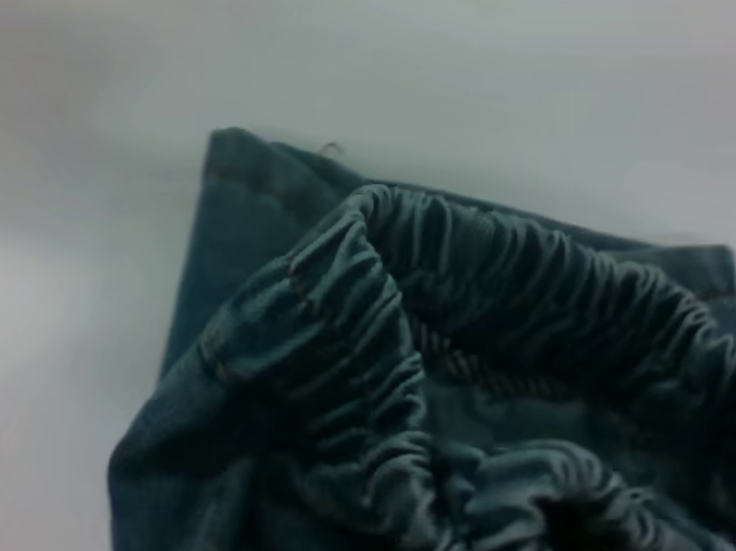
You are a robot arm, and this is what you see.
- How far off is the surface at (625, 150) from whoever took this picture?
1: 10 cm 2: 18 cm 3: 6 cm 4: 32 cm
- 4
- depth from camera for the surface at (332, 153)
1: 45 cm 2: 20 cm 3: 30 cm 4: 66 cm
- 3
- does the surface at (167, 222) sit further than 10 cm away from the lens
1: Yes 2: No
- 1
